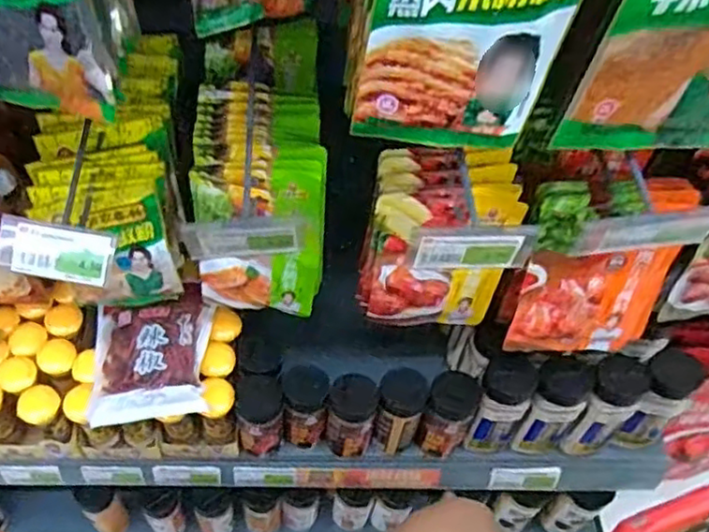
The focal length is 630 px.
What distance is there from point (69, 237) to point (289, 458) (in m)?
0.41

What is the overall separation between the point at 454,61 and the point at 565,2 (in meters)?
0.07

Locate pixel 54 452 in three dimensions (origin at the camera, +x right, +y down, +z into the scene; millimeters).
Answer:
(-374, 233, 716)

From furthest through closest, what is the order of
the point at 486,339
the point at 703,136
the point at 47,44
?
1. the point at 486,339
2. the point at 703,136
3. the point at 47,44

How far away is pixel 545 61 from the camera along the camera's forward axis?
1.658 feet

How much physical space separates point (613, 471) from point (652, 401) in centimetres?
13.3

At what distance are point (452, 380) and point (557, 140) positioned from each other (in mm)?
300

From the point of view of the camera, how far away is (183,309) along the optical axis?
72.4 centimetres

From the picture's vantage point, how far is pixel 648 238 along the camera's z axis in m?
0.57

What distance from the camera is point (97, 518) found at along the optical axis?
85.0cm

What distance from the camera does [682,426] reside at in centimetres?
93.1

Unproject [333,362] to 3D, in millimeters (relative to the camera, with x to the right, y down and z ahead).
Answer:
(-27, 118, 747)

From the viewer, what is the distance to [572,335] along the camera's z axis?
2.279 ft

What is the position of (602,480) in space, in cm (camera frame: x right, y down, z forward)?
(30.3, 27.6, 82.9)

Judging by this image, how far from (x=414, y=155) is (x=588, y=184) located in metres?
0.15

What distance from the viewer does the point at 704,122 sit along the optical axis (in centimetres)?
56.8

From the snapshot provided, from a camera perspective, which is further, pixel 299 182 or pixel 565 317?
pixel 565 317

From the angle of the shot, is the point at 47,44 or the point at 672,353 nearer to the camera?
the point at 47,44

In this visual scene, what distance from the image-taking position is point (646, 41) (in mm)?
505

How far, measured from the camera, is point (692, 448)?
974 millimetres

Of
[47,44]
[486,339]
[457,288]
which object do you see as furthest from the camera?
[486,339]

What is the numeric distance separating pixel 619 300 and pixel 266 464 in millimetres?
424
